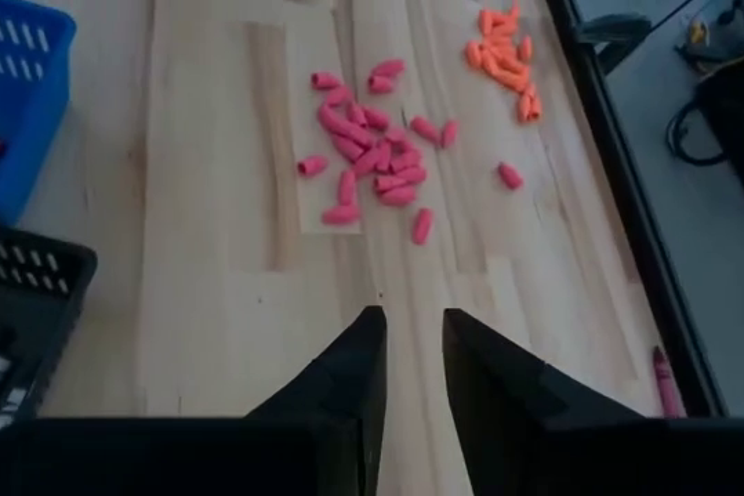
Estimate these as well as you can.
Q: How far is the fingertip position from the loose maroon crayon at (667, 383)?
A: From the end effector fingertips to the loose maroon crayon at (667, 383) it is 337 millimeters.
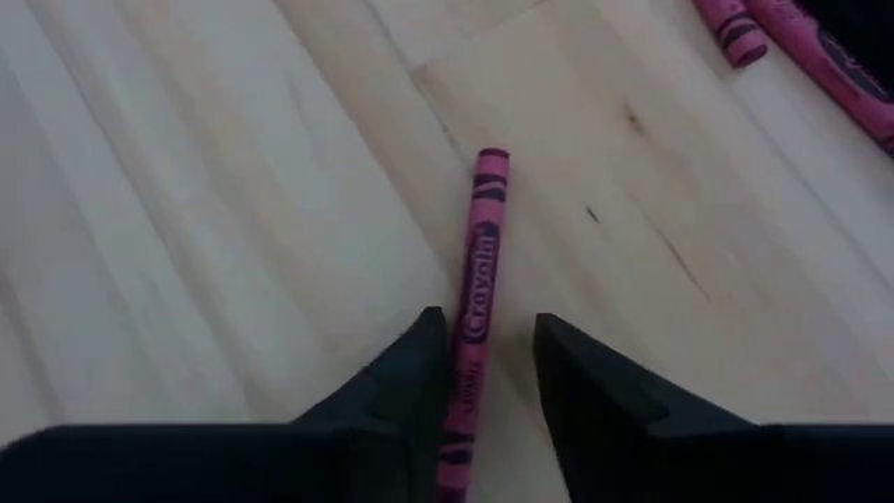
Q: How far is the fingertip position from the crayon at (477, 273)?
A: From the end effector fingertips to the crayon at (477, 273) it is 15 millimeters.
